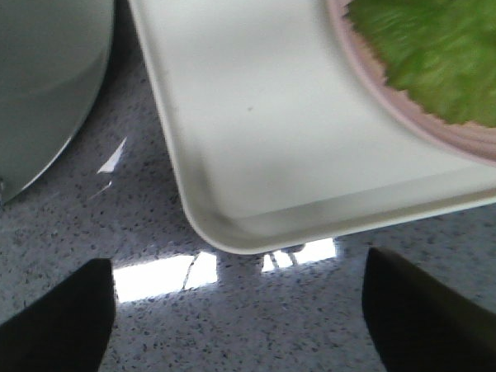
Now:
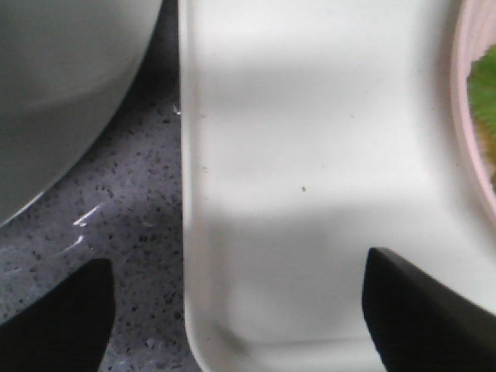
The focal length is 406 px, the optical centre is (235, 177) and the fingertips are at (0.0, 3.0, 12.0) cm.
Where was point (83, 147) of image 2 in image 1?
[87, 107]
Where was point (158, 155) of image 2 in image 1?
[142, 105]
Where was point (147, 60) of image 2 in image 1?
[116, 41]
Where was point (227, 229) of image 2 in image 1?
[202, 147]
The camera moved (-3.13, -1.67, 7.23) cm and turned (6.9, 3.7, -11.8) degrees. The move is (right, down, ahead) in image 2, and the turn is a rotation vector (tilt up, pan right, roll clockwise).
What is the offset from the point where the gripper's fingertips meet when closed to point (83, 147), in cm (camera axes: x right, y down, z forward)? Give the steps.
Same point in image 1: (87, 107)
Lens distortion: small
Without the rotation = (87, 107) rotated by (-6.9, -3.7, 11.8) degrees = (72, 124)
Disparity in y = 124 − 147 = -23 px
Pixels from centre = 124 − 177 = -53 px
Depth = (focal length × move down − pixels from centre × move ahead) / disparity = (406 × (-1.67) − (-53) × 7.23) / (-23) = (-678.02 − (-383.19)) / (-23) = -294.83 / (-23) = 12.8 cm
Right of the camera = (x − centre x) × depth / focal length = (83 − 235) × 12.8 / 406 = -4.8 cm
Down from the camera = (y − centre y) × depth / focal length = (147 − 177) × 12.8 / 406 = -0.9 cm
Offset = (right, down, depth) − fingertips = (-4.8, -0.9, 12.8) − (0.0, 3.0, 12.0) = (-4.8, -3.9, 0.8) cm
If I closed now, would that point be between the fingertips? no
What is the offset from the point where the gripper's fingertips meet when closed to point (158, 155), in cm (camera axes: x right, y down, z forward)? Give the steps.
Same point in image 1: (142, 105)
Lens distortion: small
Without the rotation = (142, 105) rotated by (-6.9, -3.7, 11.8) degrees = (128, 133)
Disparity in x = 128 − 158 = -30 px
Pixels from centre = 128 − 235 = -107 px
Depth = (focal length × move right − pixels from centre × move ahead) / disparity = (406 × (-3.13) − (-107) × 7.23) / (-30) = (-1270.78 − (-773.61)) / (-30) = -497.17 / (-30) = 16.6 cm
Right of the camera = (x − centre x) × depth / focal length = (158 − 235) × 16.6 / 406 = -3.1 cm
Down from the camera = (y − centre y) × depth / focal length = (155 − 177) × 16.6 / 406 = -0.9 cm
Offset = (right, down, depth) − fingertips = (-3.1, -0.9, 16.6) − (0.0, 3.0, 12.0) = (-3.1, -3.9, 4.6) cm
If I closed now, would that point be between the fingertips? no
